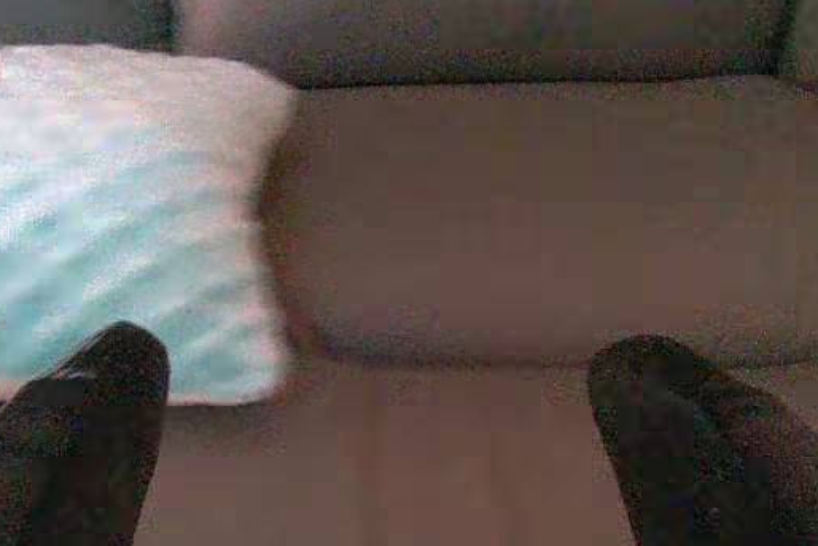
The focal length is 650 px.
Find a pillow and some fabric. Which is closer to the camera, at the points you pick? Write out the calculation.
Pillow: at (31, 195), depth ~ 24.1 cm
Fabric: at (412, 15), depth ~ 52.8 cm
Compare the depths: 24.1 < 52.8
Answer: pillow
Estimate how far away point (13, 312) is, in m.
0.236
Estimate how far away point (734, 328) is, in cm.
34.7
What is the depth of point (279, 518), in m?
0.239
